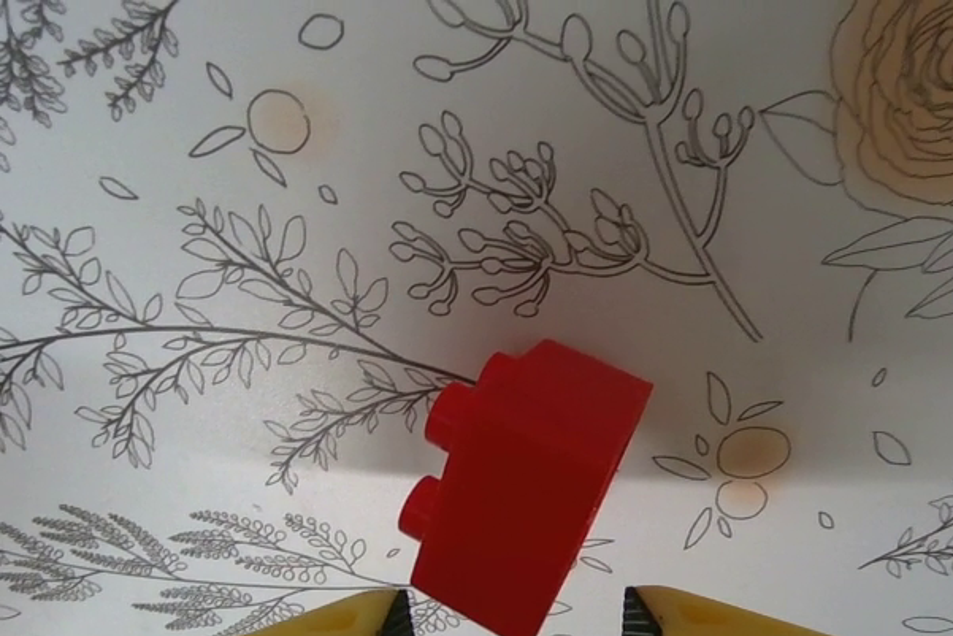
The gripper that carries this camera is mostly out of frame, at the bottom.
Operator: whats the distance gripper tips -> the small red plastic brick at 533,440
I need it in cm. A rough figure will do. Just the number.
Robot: 3
